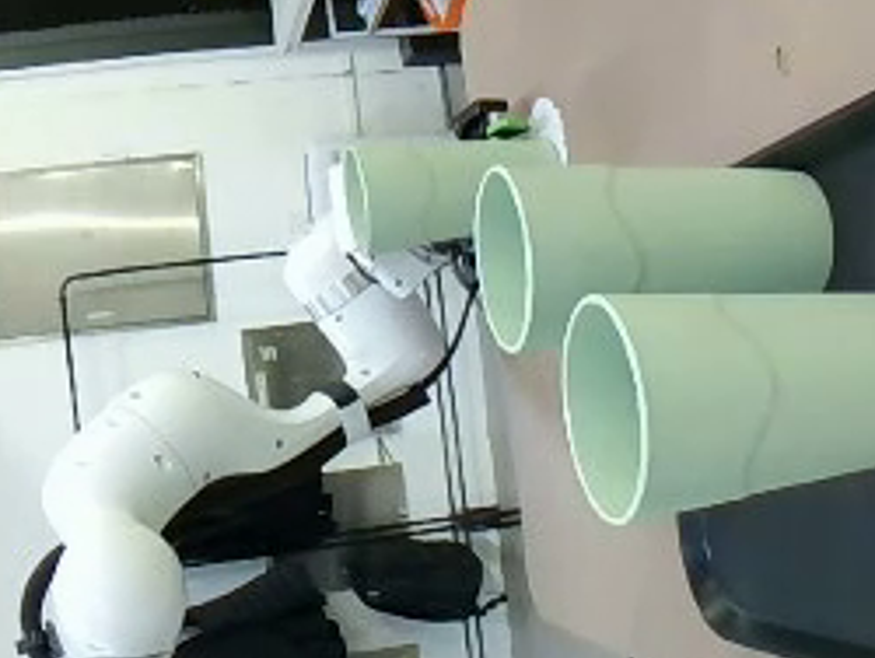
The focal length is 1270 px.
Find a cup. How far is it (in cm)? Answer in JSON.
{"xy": [708, 400], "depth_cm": 43.5}
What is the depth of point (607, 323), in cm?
48.6
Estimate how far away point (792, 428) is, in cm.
44.9
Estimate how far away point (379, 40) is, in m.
4.272
